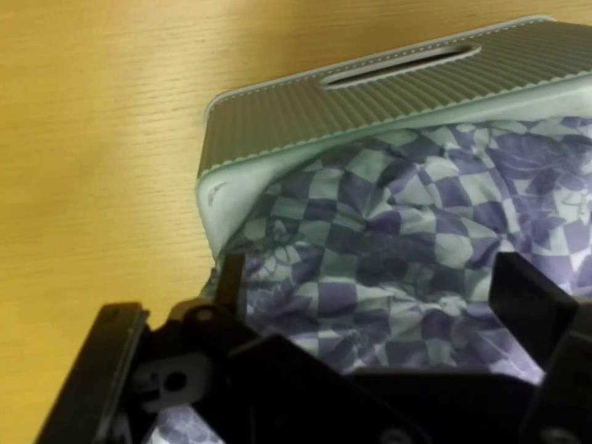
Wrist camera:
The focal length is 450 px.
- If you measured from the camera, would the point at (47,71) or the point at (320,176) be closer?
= point at (320,176)
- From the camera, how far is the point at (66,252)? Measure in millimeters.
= 411
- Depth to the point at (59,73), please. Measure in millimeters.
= 350
